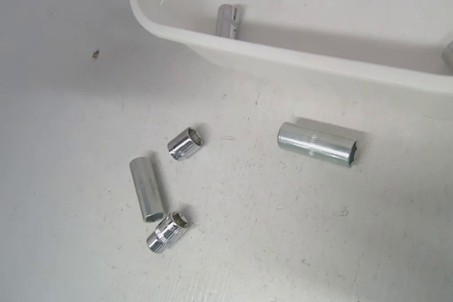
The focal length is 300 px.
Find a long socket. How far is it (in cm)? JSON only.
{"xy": [316, 143], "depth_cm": 17.7}
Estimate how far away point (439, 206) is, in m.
0.16
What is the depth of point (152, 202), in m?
0.22
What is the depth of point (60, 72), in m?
0.32
